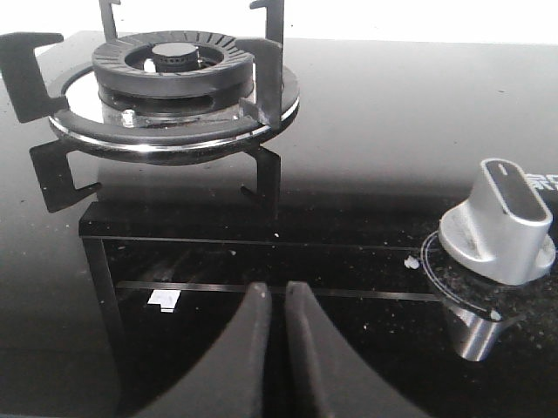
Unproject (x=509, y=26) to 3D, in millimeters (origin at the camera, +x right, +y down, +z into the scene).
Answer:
(300, -215, 565)

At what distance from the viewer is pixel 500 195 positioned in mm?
160

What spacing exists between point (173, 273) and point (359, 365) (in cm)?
12.1

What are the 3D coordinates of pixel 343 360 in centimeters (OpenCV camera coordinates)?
(1.1, 3.0, 7.7)

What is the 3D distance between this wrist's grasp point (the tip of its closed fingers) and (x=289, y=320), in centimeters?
2.1

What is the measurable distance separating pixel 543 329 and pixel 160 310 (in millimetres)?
141

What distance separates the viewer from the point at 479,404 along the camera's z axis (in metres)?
0.134

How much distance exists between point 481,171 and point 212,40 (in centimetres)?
25.3

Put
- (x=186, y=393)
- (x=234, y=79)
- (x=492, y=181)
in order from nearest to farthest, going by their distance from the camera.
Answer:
1. (x=186, y=393)
2. (x=492, y=181)
3. (x=234, y=79)

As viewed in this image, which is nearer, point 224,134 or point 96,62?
point 224,134

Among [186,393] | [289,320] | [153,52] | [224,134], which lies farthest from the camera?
[153,52]

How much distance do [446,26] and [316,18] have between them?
0.560 ft

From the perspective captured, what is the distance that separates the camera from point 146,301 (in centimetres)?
16.8

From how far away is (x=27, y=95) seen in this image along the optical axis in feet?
0.870

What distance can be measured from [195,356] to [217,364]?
0.079 meters

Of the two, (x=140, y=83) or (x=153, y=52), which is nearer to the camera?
(x=140, y=83)

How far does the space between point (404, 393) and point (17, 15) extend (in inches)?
26.87

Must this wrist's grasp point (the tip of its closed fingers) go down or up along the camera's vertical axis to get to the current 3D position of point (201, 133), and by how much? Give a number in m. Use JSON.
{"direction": "up", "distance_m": 0.068}

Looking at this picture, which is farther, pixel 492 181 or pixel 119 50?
pixel 119 50

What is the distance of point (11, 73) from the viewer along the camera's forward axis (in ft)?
0.827

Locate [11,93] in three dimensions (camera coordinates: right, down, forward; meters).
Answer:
(-0.159, -0.058, 0.257)

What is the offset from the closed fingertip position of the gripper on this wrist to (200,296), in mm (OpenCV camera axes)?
(-31, 8, 54)

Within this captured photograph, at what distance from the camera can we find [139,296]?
0.560 ft

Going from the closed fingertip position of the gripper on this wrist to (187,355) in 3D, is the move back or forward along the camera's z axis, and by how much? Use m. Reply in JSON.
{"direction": "forward", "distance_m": 0.031}

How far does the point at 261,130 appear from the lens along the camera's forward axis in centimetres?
27.8

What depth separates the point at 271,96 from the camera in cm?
25.7

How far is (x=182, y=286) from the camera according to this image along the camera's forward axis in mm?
175
